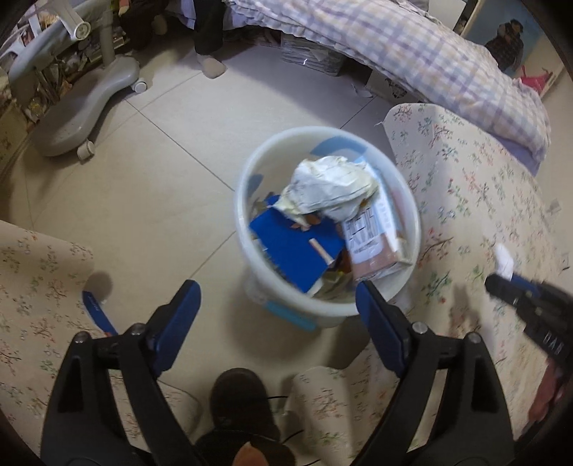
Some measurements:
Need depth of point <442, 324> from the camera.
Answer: 153 mm
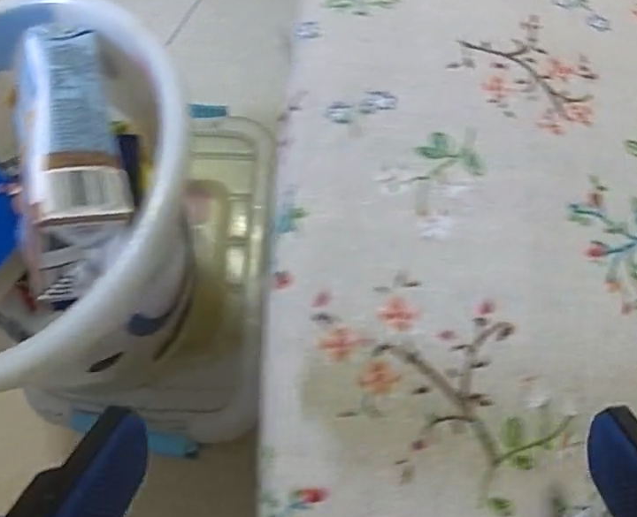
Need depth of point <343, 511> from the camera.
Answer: 143 mm
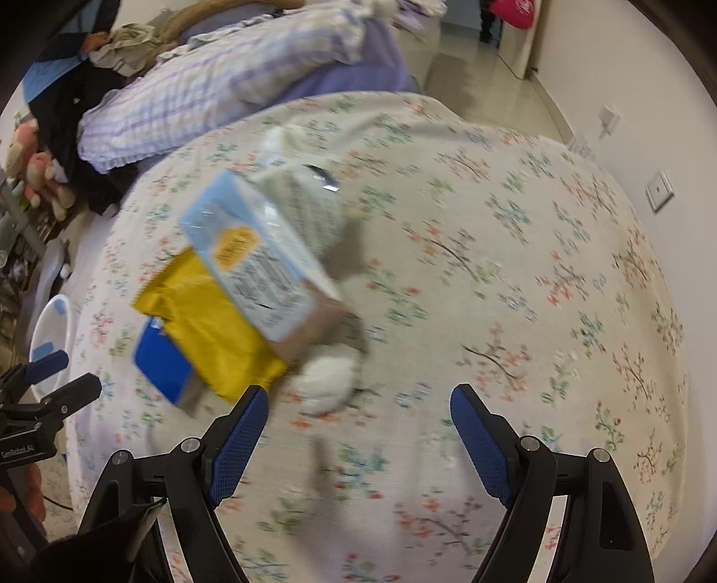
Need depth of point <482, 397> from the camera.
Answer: 164 mm
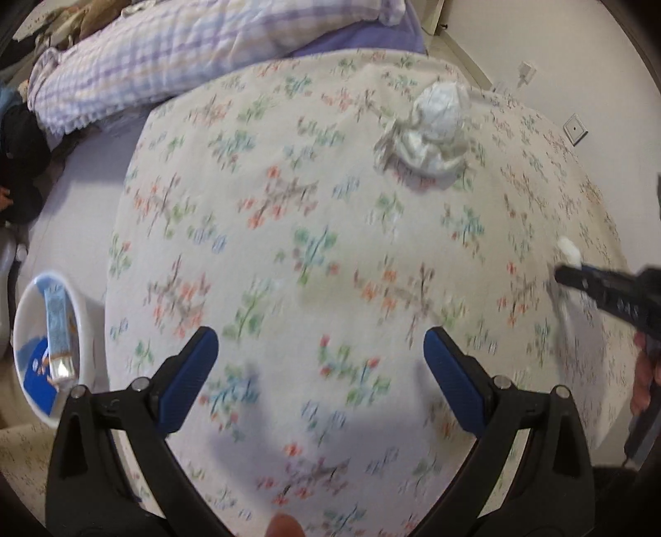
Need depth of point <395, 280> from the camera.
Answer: 169 mm
